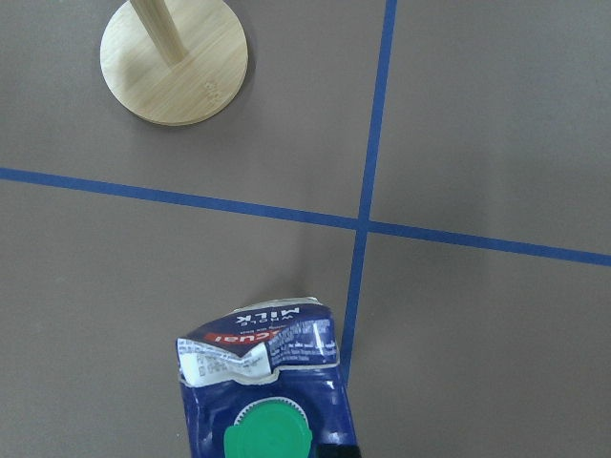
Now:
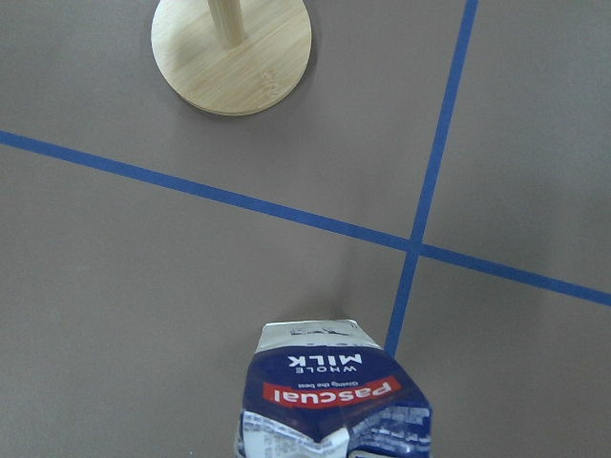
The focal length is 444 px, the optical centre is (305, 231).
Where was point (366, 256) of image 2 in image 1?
[319, 238]
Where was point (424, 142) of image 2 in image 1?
[361, 129]
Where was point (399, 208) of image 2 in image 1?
[345, 191]
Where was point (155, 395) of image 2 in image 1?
[139, 388]
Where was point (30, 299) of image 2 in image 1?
[14, 313]
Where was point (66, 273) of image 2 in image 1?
[45, 286]
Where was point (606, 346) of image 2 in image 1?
[550, 295]
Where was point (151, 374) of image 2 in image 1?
[133, 369]
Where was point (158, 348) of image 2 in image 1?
[138, 345]
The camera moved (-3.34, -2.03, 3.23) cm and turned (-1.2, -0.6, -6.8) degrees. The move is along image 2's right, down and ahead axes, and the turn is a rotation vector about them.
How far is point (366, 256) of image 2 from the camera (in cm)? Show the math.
In image 1: (319, 238)
Lens distortion: small
Without the rotation = (319, 238) rotated by (1.2, 0.6, 6.8) degrees = (323, 231)
Parallax in x = 323 - 366 = -43 px
Pixels from centre = 323 - 305 = 18 px
Depth = (focal length * move right - pixels from centre * move ahead) / parallax = (444 * (-3.34) - 18 * 3.23) / (-43) = (-1482.96 - 58.14) / (-43) = -1541.1 / (-43) = 35.8 cm
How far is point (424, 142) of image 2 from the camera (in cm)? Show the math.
In image 1: (361, 129)
Lens distortion: small
Without the rotation = (361, 129) rotated by (1.2, 0.6, 6.8) degrees = (378, 127)
Parallax in x = 378 - 424 = -46 px
Pixels from centre = 378 - 305 = 73 px
Depth = (focal length * move right - pixels from centre * move ahead) / parallax = (444 * (-3.34) - 73 * 3.23) / (-46) = (-1482.96 - 235.79) / (-46) = -1718.75 / (-46) = 37.4 cm
